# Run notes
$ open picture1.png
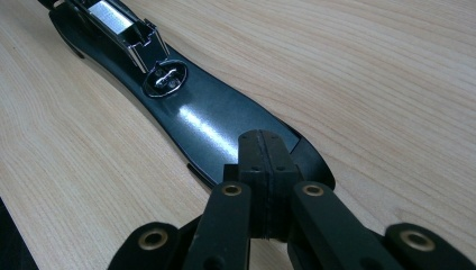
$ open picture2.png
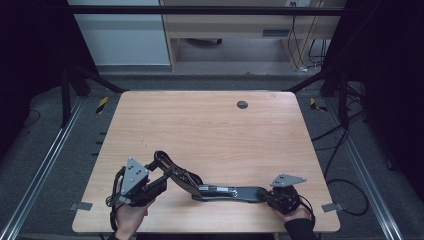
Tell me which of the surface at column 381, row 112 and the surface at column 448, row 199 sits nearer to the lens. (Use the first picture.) the surface at column 448, row 199
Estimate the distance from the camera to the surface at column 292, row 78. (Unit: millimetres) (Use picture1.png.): 154 mm
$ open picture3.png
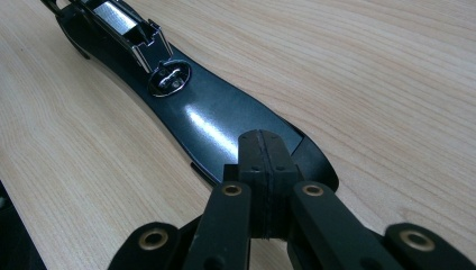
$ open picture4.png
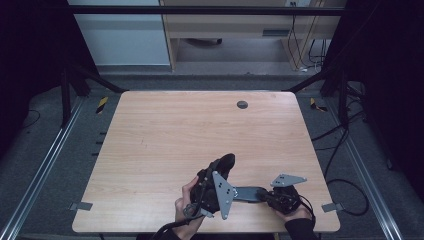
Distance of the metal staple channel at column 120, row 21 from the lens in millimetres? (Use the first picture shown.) 130 mm
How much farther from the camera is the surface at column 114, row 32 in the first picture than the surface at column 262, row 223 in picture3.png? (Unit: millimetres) 50 mm
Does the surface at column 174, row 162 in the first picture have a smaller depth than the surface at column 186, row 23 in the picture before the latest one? yes
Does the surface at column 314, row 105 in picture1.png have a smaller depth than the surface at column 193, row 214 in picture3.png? no
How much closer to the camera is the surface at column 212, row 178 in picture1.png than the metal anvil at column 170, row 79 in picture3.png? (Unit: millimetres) 38 mm
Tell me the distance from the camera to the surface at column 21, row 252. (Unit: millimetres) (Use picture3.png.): 126 mm
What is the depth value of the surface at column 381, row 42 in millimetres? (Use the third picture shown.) 157 mm
